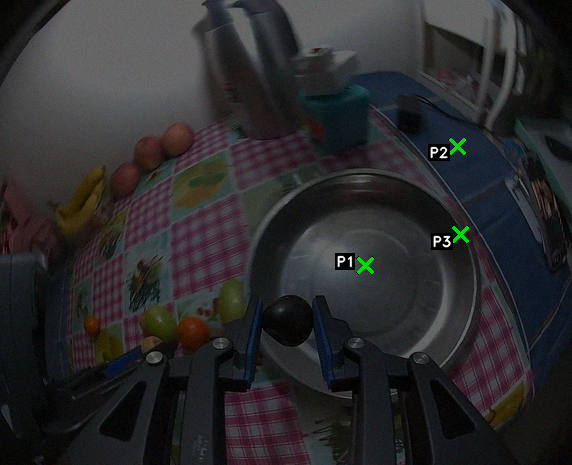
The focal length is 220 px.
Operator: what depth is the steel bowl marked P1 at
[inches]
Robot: 8.5 in
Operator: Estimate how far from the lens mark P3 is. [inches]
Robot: 6.6 in
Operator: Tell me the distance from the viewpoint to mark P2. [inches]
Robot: 9.6 in
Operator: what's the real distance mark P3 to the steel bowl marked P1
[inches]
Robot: 4.3 in
